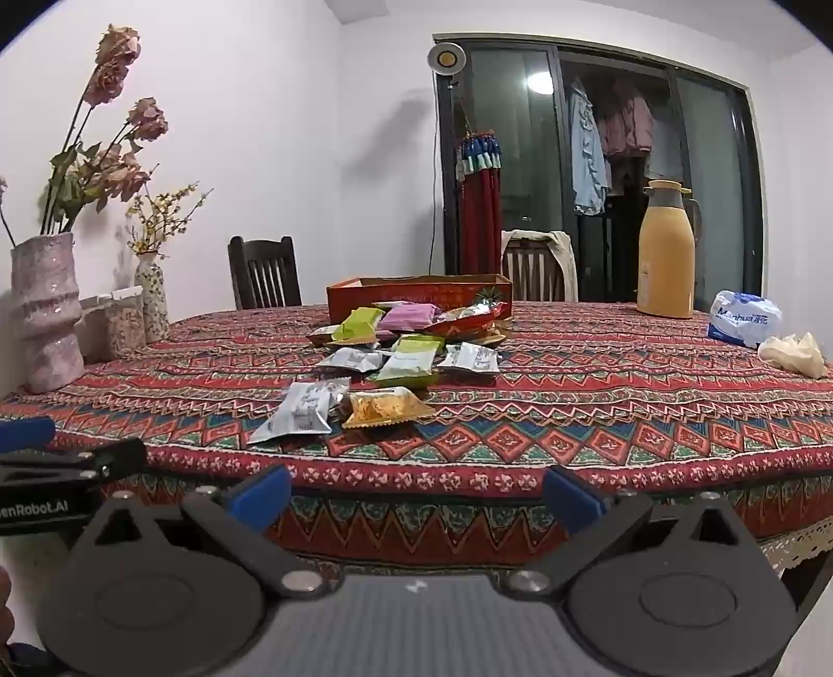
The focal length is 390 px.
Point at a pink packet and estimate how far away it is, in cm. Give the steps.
Position in the image: (409, 315)
Edges: (384, 317), (434, 317)
Size in pixels = 434 - 384 = 50 px
Physical size ≈ 7.0 cm
Depth = focal length · physical size / size in pixels = 390 · 7.0 / 50 = 54.6 cm
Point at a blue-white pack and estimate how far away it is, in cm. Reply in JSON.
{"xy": [745, 321], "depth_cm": 45.9}
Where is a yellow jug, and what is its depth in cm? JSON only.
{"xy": [667, 255], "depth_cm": 66.5}
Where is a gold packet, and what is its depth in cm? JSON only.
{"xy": [386, 409], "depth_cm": 27.9}
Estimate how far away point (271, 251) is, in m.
1.30
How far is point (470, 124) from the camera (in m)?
1.93
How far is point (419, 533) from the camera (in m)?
0.21
